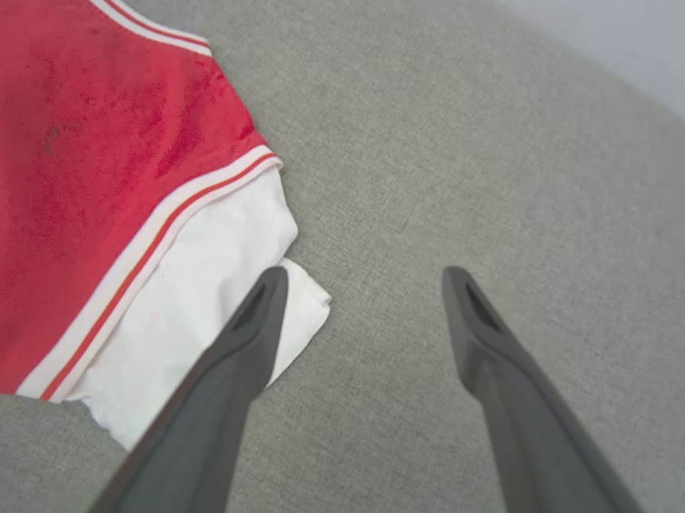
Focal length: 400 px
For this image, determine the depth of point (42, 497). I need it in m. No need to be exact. Depth: 0.18 meters.
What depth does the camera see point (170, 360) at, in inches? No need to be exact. Somewhere near 7 inches.
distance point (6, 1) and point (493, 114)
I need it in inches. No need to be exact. It's about 12 inches.
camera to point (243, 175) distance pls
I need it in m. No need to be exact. The depth is 0.21 meters.
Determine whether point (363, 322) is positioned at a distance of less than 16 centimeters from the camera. No
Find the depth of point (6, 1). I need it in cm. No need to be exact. 21 centimeters.
